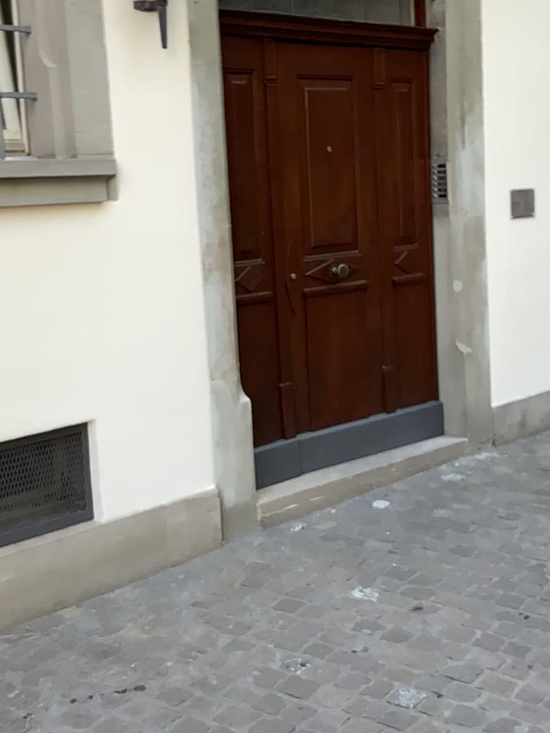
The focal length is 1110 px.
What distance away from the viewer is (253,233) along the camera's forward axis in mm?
4603

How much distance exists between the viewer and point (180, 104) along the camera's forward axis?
4.07 meters

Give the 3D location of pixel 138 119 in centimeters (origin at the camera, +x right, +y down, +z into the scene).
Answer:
(-49, -89, 395)

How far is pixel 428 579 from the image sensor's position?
12.8 ft

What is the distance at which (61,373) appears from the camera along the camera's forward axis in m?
3.83

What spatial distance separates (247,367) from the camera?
464cm

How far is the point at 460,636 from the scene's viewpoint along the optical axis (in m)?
3.47

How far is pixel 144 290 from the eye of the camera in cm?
404

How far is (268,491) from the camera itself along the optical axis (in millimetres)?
4691

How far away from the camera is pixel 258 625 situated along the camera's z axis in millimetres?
3607

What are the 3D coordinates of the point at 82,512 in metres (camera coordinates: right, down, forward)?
(-0.68, 0.51, 4.01)
